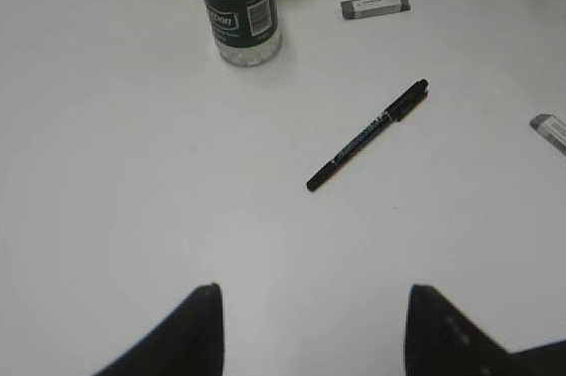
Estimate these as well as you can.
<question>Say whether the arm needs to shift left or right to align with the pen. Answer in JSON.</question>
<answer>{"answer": "right"}</answer>
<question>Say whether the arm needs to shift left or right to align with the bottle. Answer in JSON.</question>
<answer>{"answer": "left"}</answer>
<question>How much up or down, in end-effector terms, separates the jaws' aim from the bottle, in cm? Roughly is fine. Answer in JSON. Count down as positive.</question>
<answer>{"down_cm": -6}</answer>
